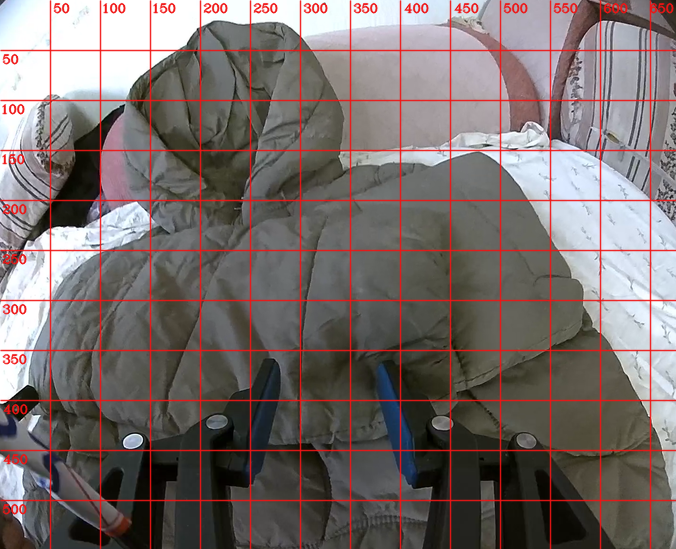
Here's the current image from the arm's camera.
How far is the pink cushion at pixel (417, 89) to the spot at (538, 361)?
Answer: Approximately 37.6 centimeters
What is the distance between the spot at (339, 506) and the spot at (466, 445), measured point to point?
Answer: Approximately 9.2 centimeters
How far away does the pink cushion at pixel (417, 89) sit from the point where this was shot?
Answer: Approximately 34.2 centimeters
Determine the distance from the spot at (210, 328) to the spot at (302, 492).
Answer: Approximately 10.0 centimeters
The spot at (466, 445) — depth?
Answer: Approximately 6.2 centimeters
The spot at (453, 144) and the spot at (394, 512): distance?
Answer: Approximately 42.7 centimeters
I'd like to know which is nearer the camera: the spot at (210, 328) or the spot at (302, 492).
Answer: The spot at (302, 492)
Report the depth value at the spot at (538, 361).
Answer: Approximately 13.4 centimeters
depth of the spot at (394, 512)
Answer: Approximately 10.4 centimeters
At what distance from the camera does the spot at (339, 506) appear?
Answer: Approximately 11.1 centimeters
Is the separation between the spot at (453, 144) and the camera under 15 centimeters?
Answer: No
